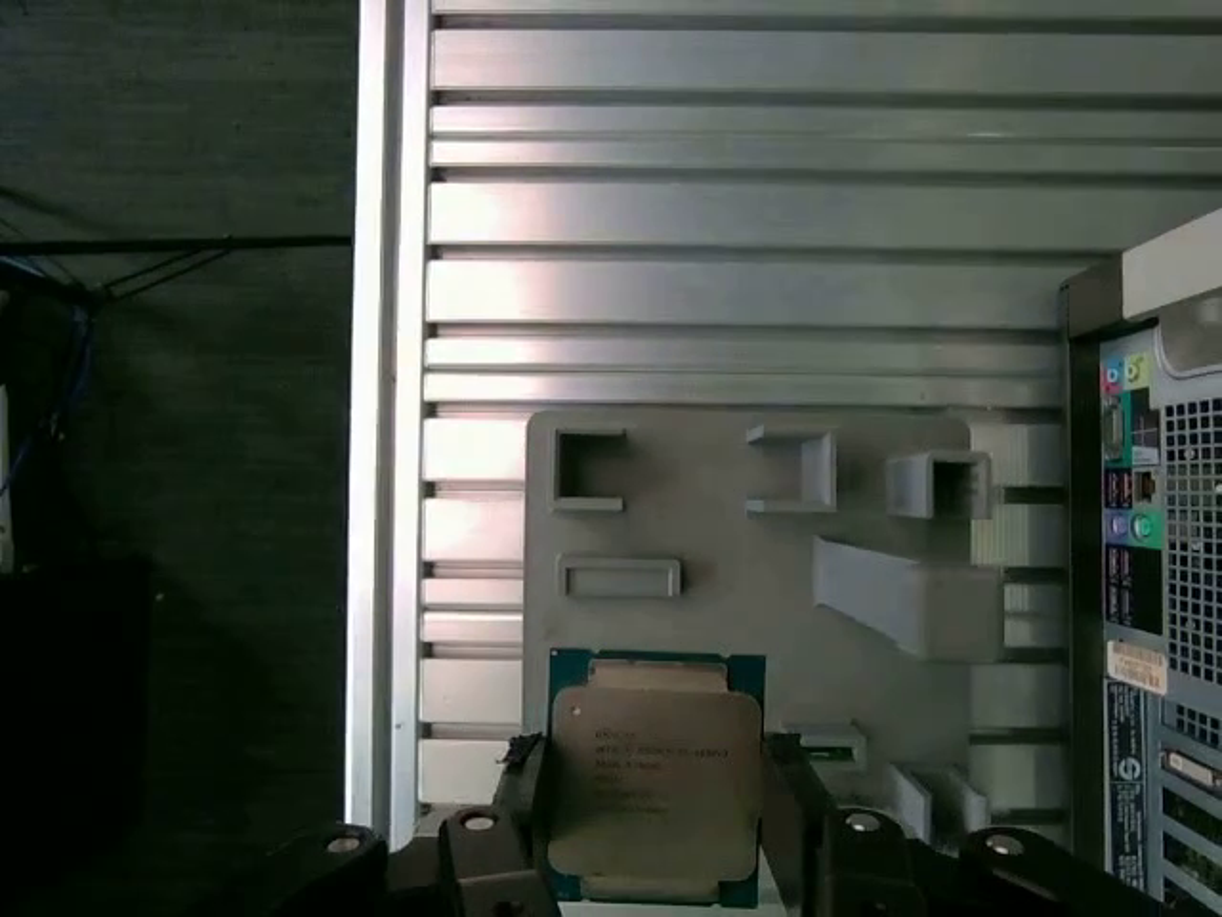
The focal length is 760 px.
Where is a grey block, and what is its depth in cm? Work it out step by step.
Position in the image: (936, 610)
Opposite edges: (900, 645), (915, 561)
Apparent span = √((915 - 900)² + (645 - 561)²) = 85 px
Physical span ≈ 2.8 cm
Depth = focal length · physical span / apparent span = 760 · 2.8 / 85 = 25.0 cm
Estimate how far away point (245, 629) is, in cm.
120.5
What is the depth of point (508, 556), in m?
0.377
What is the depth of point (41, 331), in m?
1.176
